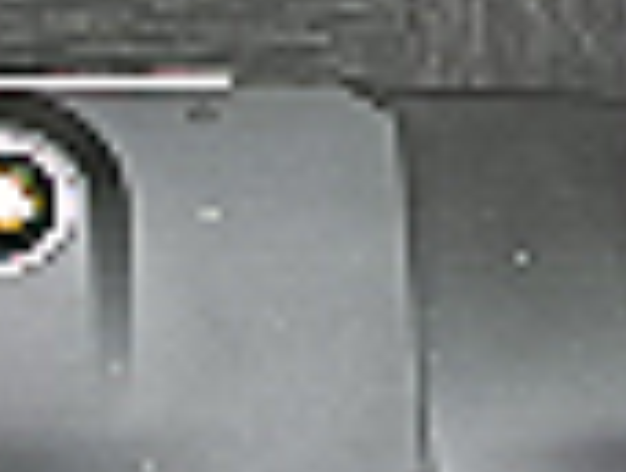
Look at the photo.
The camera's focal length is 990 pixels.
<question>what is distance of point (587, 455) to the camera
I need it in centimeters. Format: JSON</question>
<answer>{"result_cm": 49.4}</answer>
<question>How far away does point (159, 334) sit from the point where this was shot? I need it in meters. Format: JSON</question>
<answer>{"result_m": 0.429}</answer>
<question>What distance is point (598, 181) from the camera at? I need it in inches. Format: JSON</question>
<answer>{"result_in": 21.2}</answer>
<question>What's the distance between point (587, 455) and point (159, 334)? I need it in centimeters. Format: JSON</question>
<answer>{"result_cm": 22.7}</answer>
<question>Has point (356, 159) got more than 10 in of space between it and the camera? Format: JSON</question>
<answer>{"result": true}</answer>
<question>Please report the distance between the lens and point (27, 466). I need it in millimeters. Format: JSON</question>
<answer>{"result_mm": 408}</answer>
